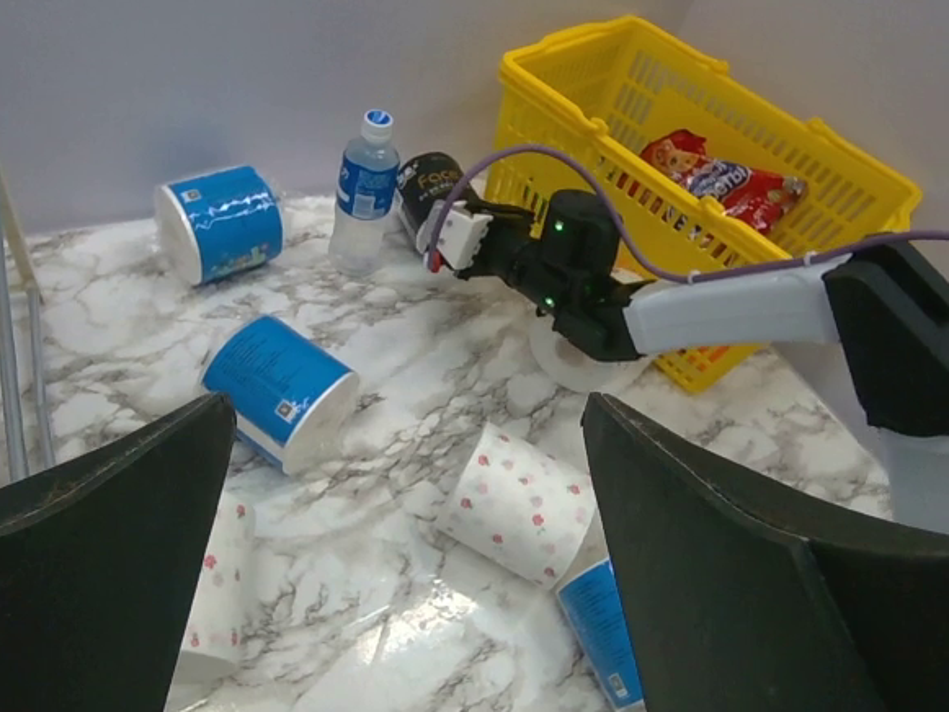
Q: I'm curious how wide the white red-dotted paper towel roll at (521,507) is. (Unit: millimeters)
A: 113 mm, roughly.
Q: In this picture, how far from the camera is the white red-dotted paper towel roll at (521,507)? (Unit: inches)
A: It's roughly 21.1 in from the lens.
